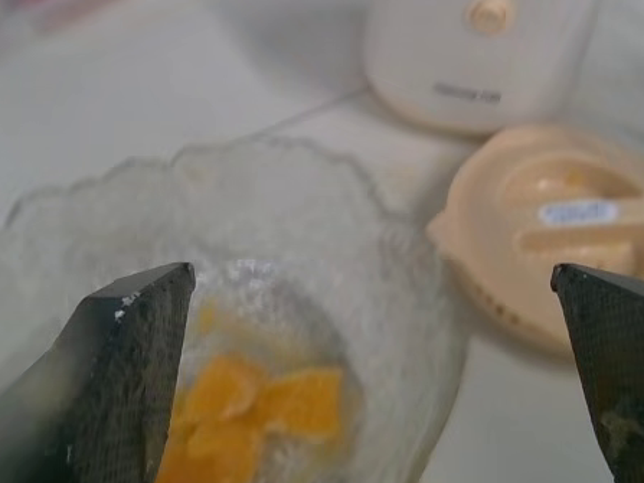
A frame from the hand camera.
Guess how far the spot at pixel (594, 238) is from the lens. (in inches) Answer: 10.6 inches.
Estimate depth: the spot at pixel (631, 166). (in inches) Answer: 11.4 inches.
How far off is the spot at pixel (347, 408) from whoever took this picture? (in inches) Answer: 8.7 inches.
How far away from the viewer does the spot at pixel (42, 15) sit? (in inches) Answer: 15.5 inches.
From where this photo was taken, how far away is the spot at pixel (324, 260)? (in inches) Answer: 10.5 inches.
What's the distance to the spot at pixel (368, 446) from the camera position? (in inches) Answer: 8.7 inches.
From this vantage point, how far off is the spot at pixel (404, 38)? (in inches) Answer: 11.7 inches.
